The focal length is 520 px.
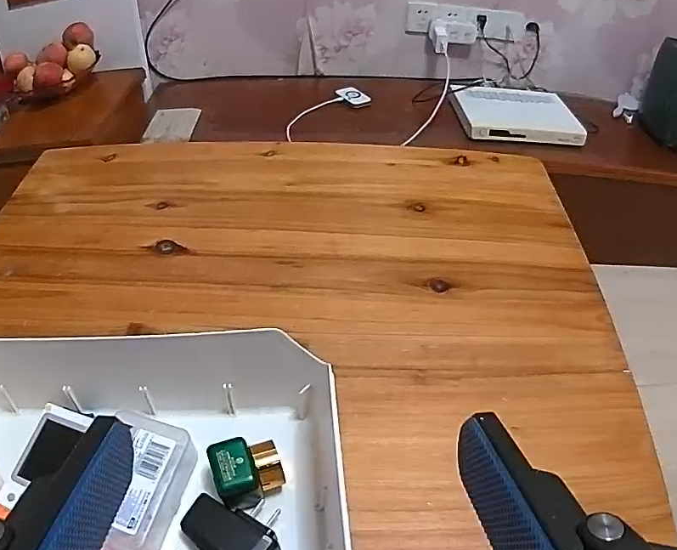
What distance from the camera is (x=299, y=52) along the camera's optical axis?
1387 mm

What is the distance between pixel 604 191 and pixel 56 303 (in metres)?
1.272

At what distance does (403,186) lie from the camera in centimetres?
57.0

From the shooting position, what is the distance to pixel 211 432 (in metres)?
0.350

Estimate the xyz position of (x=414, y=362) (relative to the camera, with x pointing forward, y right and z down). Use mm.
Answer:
(405, 60, 68)

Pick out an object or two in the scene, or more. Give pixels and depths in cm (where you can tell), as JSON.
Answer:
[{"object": "fruit bowl", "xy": [53, 70], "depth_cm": 105.3}, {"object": "white box", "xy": [516, 116], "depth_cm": 121.9}, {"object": "low wooden cabinet", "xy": [460, 142]}]

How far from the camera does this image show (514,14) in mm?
1285

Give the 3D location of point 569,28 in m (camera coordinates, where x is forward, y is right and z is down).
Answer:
(1.306, 0.685, -0.714)

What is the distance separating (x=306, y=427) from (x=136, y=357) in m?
0.126

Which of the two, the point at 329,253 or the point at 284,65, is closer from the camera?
the point at 329,253

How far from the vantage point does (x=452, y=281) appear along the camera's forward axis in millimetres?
470

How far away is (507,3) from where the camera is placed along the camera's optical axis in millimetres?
1269

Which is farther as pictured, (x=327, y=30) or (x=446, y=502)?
(x=327, y=30)

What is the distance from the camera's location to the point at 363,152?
0.618 m

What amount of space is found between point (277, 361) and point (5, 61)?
1.246 m

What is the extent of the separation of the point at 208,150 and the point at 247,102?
0.775 m

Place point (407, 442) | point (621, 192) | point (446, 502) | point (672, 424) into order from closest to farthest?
point (446, 502)
point (407, 442)
point (672, 424)
point (621, 192)

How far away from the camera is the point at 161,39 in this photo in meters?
1.337
